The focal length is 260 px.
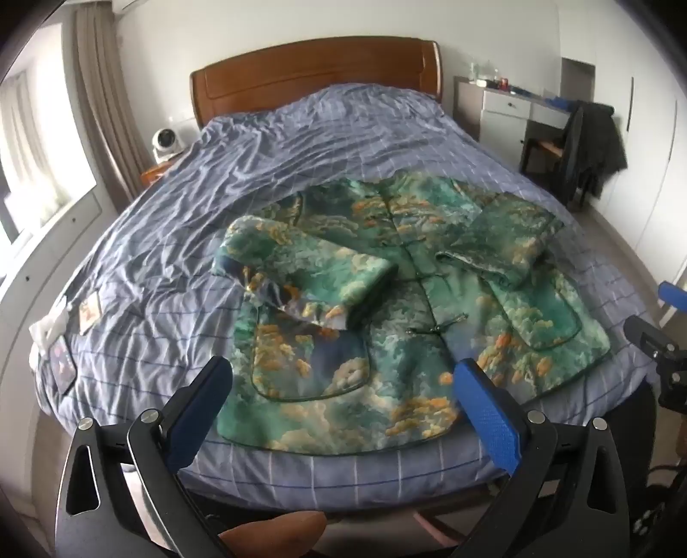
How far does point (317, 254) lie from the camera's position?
0.421 meters

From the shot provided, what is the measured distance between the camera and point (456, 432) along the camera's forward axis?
251 millimetres

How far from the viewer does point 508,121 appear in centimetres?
137.3

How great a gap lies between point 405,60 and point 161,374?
2193mm

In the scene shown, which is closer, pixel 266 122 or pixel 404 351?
pixel 404 351

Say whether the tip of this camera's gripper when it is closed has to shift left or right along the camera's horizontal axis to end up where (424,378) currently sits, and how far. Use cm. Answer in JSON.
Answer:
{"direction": "right", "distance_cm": 8.9}

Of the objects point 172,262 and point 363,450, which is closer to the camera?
point 363,450

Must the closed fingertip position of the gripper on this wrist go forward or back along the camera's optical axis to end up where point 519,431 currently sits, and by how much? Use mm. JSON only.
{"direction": "back", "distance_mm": 73}

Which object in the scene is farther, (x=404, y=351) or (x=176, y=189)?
(x=176, y=189)

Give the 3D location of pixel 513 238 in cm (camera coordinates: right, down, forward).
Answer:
(30.2, -8.2, 39.7)

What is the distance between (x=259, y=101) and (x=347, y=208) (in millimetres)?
1647

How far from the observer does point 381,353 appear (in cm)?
30.3

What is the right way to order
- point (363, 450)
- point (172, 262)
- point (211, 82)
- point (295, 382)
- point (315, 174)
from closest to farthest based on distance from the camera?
1. point (363, 450)
2. point (295, 382)
3. point (172, 262)
4. point (315, 174)
5. point (211, 82)

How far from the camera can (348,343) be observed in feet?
1.034

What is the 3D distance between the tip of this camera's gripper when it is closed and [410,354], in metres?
0.182

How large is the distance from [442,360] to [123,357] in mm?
511

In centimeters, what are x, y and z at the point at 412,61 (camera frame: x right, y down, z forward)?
(50.4, -164.1, 137.9)

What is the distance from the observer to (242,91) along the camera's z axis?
57.71 inches

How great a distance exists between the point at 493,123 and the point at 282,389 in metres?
2.038

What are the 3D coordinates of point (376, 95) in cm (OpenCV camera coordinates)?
(19.8, -116.8, 133.3)

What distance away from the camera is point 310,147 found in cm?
97.5

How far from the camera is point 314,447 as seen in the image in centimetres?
23.8

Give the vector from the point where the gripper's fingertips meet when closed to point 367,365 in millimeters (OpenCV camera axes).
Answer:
(26, 59, 162)

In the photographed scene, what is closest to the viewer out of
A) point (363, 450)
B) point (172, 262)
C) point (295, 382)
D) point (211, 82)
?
point (363, 450)

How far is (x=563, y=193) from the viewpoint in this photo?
1.389 m

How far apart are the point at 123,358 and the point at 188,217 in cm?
44.6

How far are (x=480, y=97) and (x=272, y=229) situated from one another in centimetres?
181.9
